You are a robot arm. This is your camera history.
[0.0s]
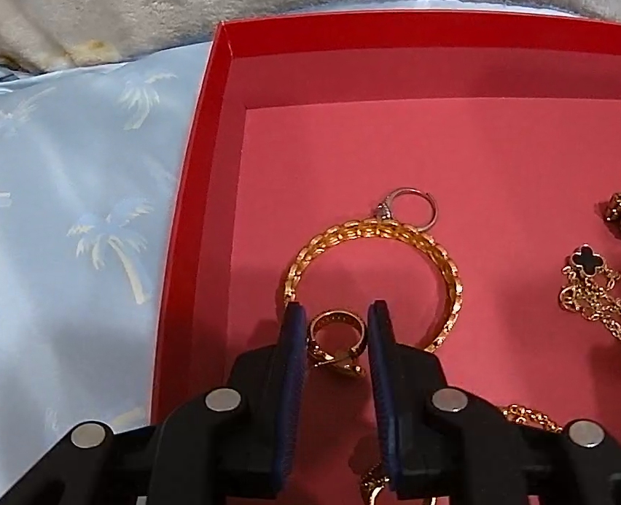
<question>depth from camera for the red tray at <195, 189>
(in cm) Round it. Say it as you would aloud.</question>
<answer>thirteen centimetres</answer>
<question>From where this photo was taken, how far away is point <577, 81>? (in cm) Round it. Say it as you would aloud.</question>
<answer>eighteen centimetres</answer>
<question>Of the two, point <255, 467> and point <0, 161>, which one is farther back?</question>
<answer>point <0, 161></answer>
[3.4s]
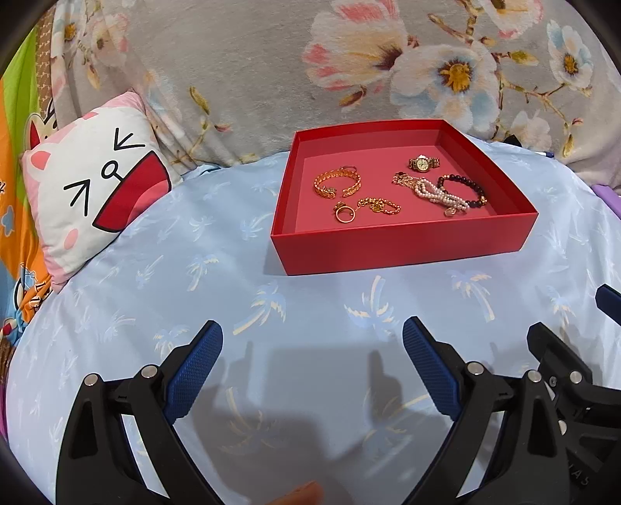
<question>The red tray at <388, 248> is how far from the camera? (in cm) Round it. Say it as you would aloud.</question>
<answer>eighteen centimetres</answer>
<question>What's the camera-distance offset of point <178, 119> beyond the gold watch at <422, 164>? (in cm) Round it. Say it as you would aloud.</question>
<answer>twelve centimetres</answer>
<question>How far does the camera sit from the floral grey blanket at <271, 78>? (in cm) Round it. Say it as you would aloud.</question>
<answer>thirty-three centimetres</answer>
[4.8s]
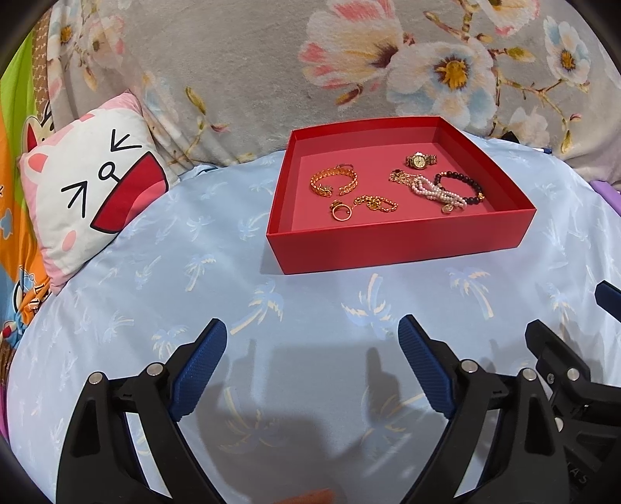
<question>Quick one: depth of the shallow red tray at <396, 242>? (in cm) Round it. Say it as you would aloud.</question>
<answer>eighteen centimetres</answer>
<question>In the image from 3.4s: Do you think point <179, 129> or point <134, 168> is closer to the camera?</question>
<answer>point <134, 168></answer>
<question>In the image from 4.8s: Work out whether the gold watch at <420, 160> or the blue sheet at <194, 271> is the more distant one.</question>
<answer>the gold watch</answer>
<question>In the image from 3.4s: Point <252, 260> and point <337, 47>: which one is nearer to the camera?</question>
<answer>point <252, 260></answer>
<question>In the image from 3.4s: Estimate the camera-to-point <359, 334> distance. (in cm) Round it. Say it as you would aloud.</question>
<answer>fifteen centimetres</answer>
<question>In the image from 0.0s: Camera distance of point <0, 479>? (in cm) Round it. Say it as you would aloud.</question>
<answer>twelve centimetres</answer>
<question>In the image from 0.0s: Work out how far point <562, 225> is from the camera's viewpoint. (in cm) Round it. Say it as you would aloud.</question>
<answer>sixteen centimetres</answer>
